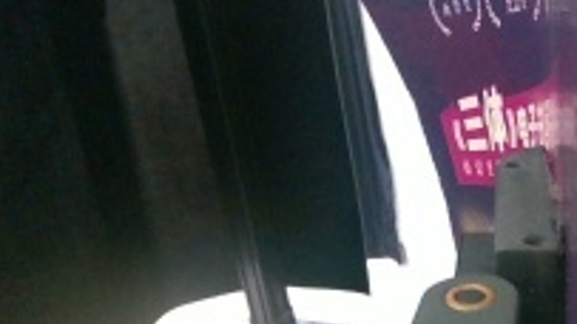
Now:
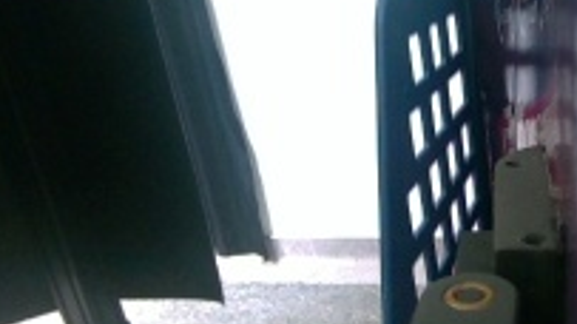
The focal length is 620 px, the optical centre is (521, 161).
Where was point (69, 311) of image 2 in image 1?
[251, 291]
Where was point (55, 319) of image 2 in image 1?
[241, 297]
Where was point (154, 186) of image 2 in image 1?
[323, 194]
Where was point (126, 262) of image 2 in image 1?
[295, 256]
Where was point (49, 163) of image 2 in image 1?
[247, 171]
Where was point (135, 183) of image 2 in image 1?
[308, 191]
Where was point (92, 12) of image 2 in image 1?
[288, 53]
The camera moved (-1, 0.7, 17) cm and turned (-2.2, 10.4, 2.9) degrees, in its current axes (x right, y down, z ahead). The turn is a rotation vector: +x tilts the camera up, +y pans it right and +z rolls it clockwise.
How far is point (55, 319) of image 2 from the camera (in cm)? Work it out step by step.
Match in image 1: (241, 297)
Lens distortion: too large to triangulate
Depth ≈ 142.8 cm
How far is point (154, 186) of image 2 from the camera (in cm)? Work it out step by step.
Match in image 1: (323, 194)
Lens distortion: small
Without the rotation = (323, 194) rotated by (2.2, -10.4, -2.9) degrees = (192, 186)
Parallax in x = 192 - 154 = 38 px
Pixels from centre = 192 - 521 = -329 px
Depth = (focal length · move right - pixels from centre · move ahead) / parallax = (620 · (-1) - (-329) · 17) / 38 = (-620 - (-5593)) / 38 = 4973 / 38 = 130.9 cm
